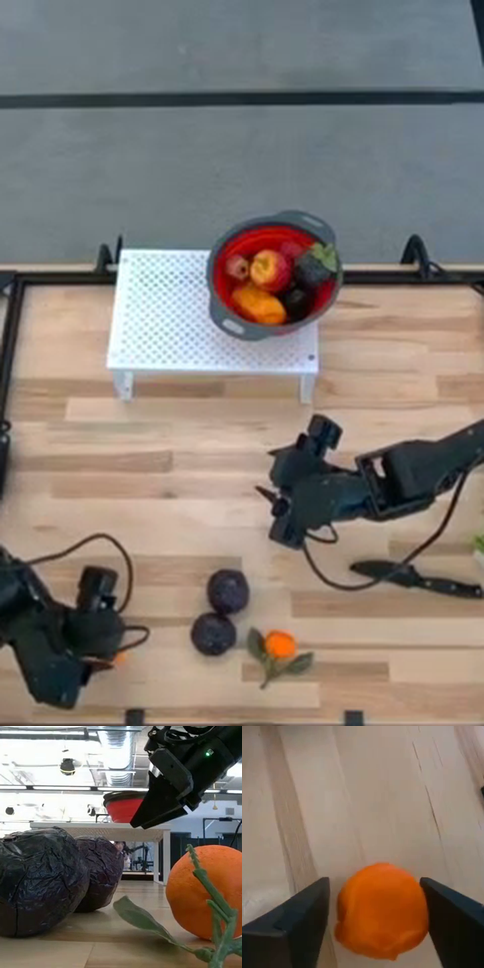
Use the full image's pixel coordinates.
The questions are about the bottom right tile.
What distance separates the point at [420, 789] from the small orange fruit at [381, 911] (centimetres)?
8.1 centimetres.
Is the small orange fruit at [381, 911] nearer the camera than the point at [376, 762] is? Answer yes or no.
Yes.
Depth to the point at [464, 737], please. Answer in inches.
5.6 inches.
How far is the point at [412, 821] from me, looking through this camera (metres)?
0.129 metres.
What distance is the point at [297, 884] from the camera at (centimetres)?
11.7 centimetres.
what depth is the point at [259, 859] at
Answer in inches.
4.7 inches.
